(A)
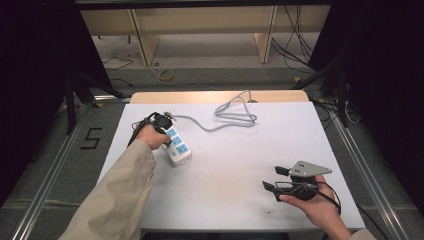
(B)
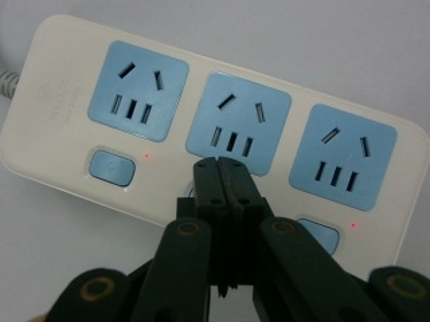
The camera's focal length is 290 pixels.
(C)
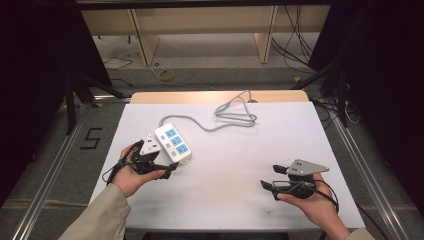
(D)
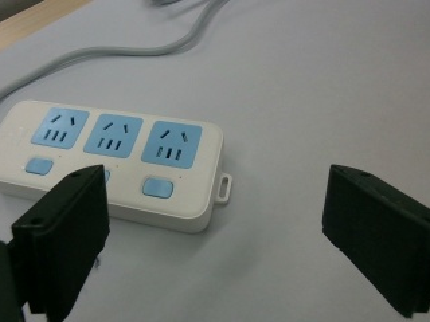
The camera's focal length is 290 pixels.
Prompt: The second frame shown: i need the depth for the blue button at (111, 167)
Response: about 11.4 cm

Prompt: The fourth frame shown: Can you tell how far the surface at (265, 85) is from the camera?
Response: about 26.3 cm

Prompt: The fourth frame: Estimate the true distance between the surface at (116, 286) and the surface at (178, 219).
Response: about 5.8 cm

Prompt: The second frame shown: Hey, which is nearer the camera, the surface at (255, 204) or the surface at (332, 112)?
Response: the surface at (255, 204)

